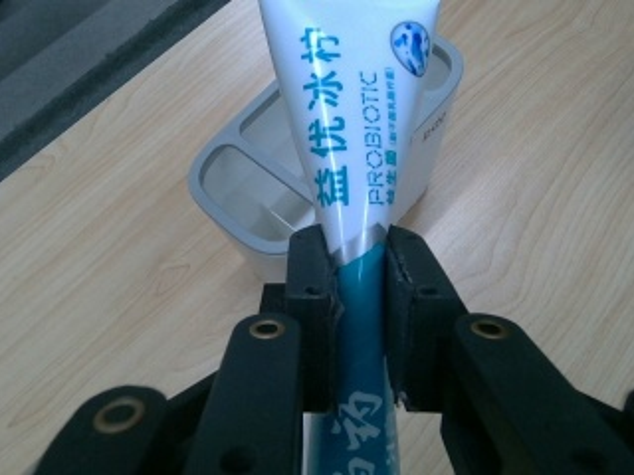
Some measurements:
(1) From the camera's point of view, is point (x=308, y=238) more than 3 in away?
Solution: yes
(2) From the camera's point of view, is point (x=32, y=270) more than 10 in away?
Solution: yes
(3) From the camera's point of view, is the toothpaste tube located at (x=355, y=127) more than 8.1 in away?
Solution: no
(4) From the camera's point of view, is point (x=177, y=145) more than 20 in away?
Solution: no
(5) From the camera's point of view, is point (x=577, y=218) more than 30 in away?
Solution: no
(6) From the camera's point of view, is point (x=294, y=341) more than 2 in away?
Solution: yes
